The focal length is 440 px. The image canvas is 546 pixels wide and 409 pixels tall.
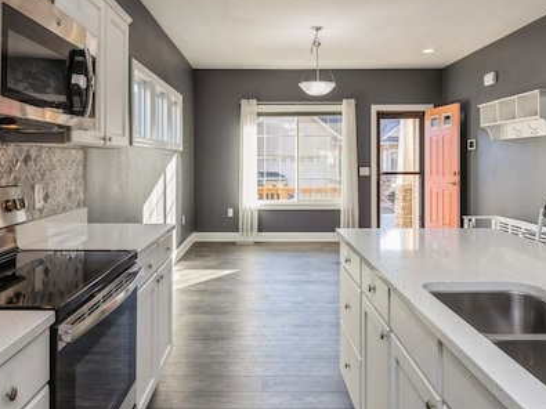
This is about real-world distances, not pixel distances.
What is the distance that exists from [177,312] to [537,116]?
3.56m

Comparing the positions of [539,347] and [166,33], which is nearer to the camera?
[539,347]

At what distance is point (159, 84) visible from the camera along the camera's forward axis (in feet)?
13.8

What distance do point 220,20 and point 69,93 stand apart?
9.27 feet

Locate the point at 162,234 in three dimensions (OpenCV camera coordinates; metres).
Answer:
(-0.60, 0.15, 2.40)

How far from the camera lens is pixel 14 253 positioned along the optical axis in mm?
1861

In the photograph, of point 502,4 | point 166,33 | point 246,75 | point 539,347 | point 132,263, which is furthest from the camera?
point 246,75

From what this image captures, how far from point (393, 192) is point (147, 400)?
5.54 meters

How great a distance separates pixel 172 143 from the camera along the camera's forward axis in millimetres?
4779

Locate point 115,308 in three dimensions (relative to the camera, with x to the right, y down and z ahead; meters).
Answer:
(-0.56, 0.36, 1.59)

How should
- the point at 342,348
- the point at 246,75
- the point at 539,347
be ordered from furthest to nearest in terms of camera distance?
1. the point at 246,75
2. the point at 342,348
3. the point at 539,347

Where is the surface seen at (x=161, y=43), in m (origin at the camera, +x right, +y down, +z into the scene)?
(-1.15, -1.65, 4.34)

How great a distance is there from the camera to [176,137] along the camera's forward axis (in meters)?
5.21

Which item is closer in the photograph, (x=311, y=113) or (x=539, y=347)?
(x=539, y=347)

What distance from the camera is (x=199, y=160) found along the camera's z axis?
21.8 feet

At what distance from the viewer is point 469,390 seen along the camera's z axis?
1019 millimetres

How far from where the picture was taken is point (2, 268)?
1.66m

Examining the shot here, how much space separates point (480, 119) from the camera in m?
5.20

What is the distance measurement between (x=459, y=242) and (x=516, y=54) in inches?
131

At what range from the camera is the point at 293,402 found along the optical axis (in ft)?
8.11

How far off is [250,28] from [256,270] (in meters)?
2.66

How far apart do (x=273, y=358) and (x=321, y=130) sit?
4.39 meters

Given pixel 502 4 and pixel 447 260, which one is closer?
pixel 447 260
